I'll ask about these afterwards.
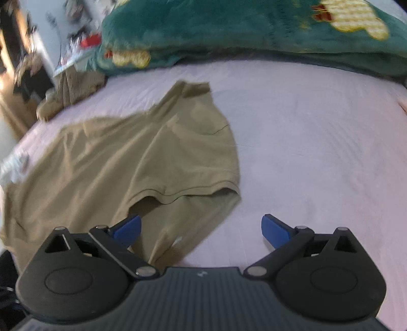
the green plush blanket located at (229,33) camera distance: 447 mm
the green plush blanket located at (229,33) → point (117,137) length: 433 mm
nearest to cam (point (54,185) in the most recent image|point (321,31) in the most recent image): point (54,185) in the most recent image
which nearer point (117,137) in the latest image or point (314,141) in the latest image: point (314,141) in the latest image
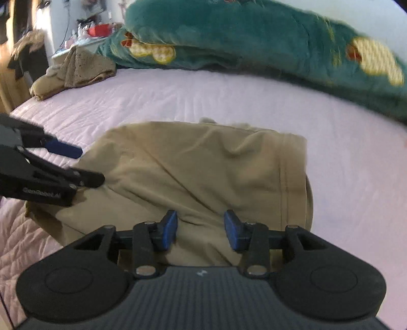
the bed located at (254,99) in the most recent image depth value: 417 mm
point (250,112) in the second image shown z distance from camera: 363 mm
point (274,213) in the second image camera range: 123 mm
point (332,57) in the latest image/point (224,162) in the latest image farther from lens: point (332,57) in the latest image
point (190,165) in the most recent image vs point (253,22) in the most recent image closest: point (190,165) in the most recent image
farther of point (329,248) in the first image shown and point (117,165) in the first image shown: point (117,165) in the first image shown
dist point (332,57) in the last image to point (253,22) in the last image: 267 mm
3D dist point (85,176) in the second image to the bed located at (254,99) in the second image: 397 mm
